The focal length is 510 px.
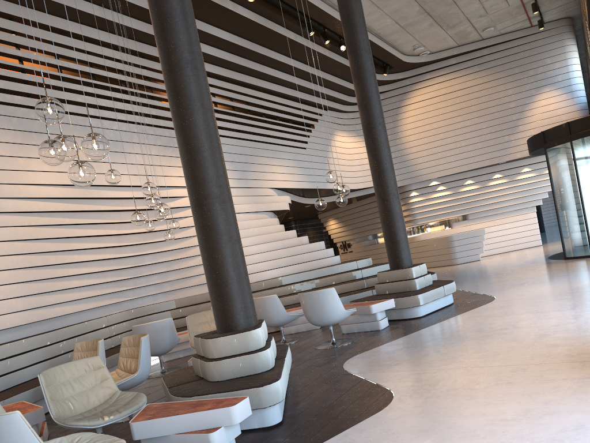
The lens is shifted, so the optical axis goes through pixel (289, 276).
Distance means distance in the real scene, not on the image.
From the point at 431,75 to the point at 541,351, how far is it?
12611mm

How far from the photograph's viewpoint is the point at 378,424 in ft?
11.4

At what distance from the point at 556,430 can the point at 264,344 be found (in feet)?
7.47

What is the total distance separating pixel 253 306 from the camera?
4504 mm

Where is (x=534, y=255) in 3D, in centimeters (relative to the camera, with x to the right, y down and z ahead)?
(646, -56, 1338)

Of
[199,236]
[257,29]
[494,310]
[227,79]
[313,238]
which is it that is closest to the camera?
[199,236]

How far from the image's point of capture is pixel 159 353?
6986 millimetres

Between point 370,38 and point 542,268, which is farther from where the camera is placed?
point 370,38

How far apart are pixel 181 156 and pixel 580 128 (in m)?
8.99

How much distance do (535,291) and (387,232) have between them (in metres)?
2.37

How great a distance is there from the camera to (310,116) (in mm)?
13834

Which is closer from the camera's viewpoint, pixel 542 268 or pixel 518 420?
pixel 518 420

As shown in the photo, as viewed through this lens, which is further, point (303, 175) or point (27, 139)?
point (303, 175)

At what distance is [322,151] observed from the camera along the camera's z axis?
14092mm

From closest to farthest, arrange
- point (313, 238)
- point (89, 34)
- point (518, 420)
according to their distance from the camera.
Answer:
point (518, 420), point (89, 34), point (313, 238)

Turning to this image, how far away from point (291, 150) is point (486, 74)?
653cm

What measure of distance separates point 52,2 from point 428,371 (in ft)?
23.1

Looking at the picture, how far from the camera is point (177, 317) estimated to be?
9.37 m

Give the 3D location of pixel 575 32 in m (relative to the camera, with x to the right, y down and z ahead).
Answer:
(8.63, -7.35, 15.32)

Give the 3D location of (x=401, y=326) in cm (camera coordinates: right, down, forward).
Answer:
(156, 69, 704)

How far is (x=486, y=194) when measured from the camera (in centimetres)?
1591

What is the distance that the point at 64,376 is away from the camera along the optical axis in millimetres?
4097

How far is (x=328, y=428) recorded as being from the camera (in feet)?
11.8
